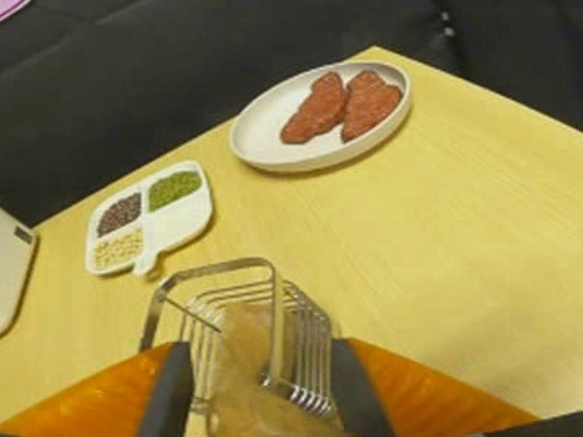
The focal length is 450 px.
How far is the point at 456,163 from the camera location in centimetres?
33.8

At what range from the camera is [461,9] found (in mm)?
665

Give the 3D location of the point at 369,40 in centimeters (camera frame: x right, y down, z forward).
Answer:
(13.4, -32.5, 66.8)

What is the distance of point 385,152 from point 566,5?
1.681 feet

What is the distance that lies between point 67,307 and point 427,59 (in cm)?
71.9

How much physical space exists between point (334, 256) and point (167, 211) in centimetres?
18.9

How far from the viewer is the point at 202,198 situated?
0.42 meters

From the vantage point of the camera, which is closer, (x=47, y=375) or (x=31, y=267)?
(x=47, y=375)

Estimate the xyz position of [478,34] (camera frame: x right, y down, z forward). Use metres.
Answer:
(0.348, -0.367, 0.686)

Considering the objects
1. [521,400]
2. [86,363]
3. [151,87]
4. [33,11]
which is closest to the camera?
[521,400]

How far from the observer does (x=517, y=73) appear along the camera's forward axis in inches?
27.55

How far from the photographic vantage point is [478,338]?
0.23m

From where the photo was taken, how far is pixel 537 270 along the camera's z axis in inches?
9.47

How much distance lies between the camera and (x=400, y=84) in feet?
1.41

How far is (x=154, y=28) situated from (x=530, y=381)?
1.967 feet

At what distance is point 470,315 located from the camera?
0.24m

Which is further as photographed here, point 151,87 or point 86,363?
point 151,87

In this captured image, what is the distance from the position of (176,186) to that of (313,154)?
149mm

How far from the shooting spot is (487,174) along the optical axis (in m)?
0.32

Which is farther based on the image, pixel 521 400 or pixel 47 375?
pixel 47 375

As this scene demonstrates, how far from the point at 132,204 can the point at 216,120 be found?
247mm

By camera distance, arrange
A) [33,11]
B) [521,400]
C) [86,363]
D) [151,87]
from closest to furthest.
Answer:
[521,400] < [86,363] < [33,11] < [151,87]

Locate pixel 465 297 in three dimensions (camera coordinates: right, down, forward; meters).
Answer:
(0.105, 0.054, 0.249)
